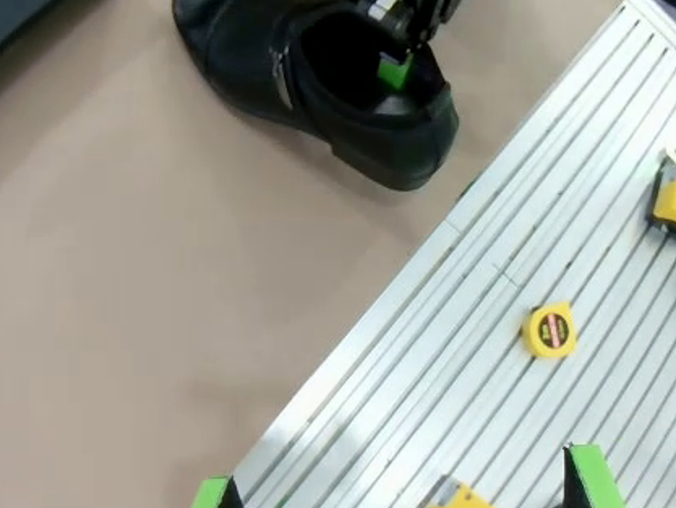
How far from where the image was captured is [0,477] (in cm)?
38.7

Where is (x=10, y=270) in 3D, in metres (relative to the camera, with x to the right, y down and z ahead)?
(-0.262, 0.008, 0.422)

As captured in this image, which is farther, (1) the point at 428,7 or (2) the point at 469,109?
(2) the point at 469,109

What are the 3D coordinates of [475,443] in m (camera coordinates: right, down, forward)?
(0.146, 0.203, 0.596)

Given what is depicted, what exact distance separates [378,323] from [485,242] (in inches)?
6.04

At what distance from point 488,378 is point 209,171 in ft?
1.198

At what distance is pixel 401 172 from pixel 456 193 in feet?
0.332

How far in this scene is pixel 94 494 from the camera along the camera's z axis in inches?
15.69

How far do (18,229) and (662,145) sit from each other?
0.764 meters

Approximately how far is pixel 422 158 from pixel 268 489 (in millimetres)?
360

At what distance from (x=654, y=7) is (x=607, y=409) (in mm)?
616

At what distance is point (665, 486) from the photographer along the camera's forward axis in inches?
24.50

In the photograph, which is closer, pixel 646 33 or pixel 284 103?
pixel 284 103

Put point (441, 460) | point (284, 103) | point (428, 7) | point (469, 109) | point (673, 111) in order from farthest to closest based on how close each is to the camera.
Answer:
point (673, 111), point (441, 460), point (469, 109), point (284, 103), point (428, 7)

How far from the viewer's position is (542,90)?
1.757ft

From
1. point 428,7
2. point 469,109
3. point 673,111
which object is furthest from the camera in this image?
point 673,111

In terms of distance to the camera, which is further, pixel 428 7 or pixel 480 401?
pixel 480 401

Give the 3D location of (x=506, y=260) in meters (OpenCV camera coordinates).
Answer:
(0.189, 0.006, 0.644)

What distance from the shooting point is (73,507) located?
15.48 inches

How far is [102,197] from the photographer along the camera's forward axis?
446mm

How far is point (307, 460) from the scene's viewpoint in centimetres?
56.7

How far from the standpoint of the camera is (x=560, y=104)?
0.697m

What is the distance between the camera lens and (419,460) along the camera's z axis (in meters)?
0.583
